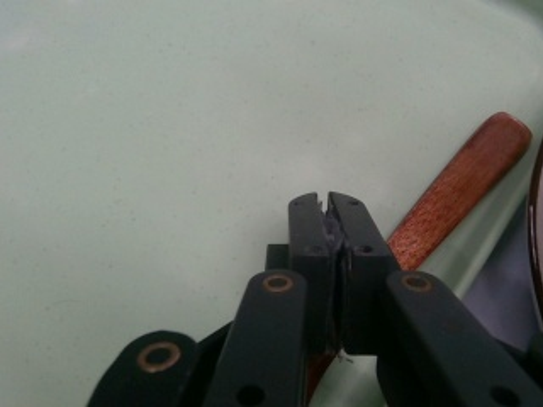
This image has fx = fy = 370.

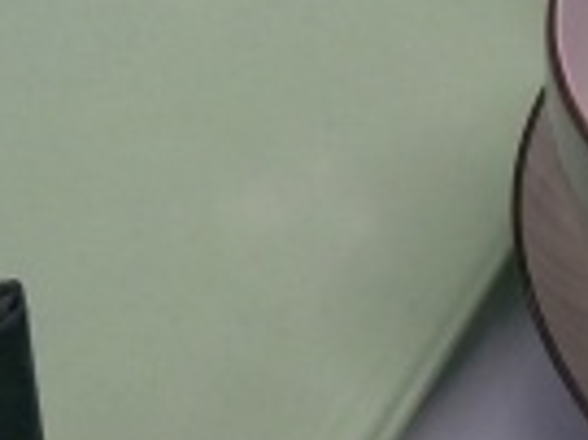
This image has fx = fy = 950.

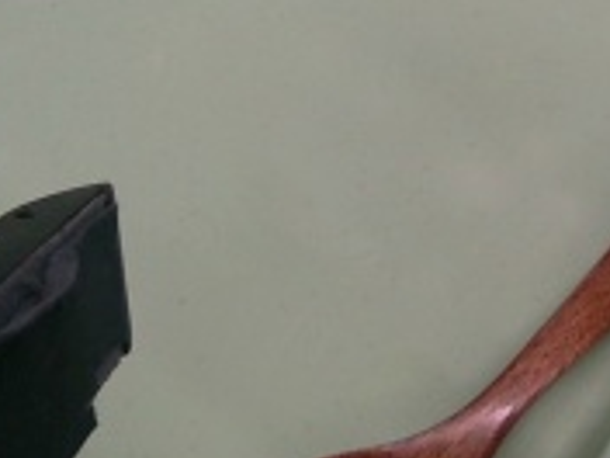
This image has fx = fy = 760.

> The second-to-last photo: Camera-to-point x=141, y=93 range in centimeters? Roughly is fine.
I'd estimate 26 centimeters.
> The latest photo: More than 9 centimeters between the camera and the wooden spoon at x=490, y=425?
Yes
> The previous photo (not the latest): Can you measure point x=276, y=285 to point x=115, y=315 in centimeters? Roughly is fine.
Somewhere around 4 centimeters.
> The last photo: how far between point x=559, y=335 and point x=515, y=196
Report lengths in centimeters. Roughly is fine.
Somewhere around 4 centimeters.
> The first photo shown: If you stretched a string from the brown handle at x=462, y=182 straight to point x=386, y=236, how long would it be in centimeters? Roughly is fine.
I'd say 3 centimeters.
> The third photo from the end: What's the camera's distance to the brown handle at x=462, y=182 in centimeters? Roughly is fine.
Looks like 12 centimeters.
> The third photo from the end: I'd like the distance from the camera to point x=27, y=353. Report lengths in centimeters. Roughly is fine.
Around 12 centimeters.
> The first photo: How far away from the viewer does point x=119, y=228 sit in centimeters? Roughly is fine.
Point x=119, y=228 sits about 13 centimeters away.
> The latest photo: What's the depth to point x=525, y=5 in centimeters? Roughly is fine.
The depth is 21 centimeters.
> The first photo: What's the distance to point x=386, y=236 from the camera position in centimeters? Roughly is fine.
Around 12 centimeters.
